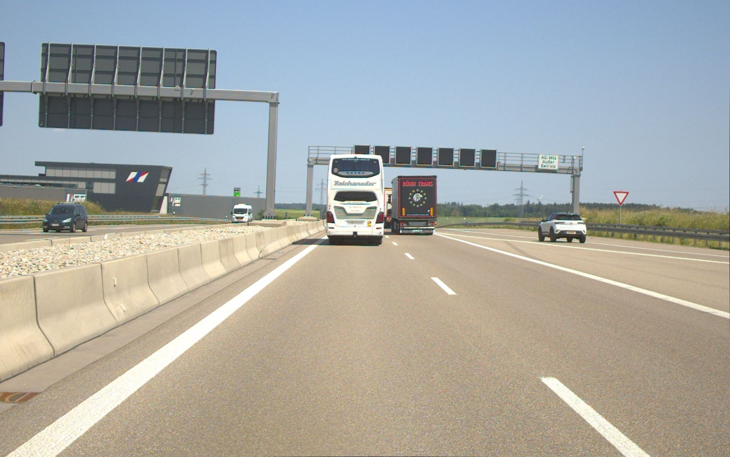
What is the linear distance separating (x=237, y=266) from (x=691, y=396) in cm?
2085

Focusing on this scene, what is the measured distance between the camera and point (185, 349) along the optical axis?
14.3 metres

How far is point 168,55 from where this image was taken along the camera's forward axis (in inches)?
2585

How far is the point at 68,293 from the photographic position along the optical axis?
14.1 meters

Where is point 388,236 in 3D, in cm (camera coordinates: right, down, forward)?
(111, 53, 5598)

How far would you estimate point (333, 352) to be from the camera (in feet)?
47.0

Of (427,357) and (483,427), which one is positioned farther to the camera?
(427,357)

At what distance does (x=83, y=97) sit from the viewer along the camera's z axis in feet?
215

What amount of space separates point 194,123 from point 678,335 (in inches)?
2005

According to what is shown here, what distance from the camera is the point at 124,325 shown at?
16343 mm

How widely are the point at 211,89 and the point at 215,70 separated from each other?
4.28 feet

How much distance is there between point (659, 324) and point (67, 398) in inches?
398

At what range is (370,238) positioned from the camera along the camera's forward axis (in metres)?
56.2

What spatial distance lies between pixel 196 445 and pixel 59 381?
3.55 m

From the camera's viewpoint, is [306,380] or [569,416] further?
[306,380]

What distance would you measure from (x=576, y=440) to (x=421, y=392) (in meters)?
2.42

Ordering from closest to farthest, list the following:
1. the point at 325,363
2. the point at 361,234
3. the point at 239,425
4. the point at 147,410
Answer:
the point at 239,425 < the point at 147,410 < the point at 325,363 < the point at 361,234

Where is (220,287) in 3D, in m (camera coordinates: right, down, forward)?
(-2.83, 1.25, 25.93)

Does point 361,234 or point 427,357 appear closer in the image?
point 427,357

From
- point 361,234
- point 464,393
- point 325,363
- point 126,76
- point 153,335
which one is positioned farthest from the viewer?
point 126,76

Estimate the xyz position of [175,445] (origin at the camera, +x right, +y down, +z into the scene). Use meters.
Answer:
(-1.23, 1.44, 8.57)

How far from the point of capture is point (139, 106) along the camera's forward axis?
65.6 metres

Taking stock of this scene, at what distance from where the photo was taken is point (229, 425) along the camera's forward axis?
30.6 feet
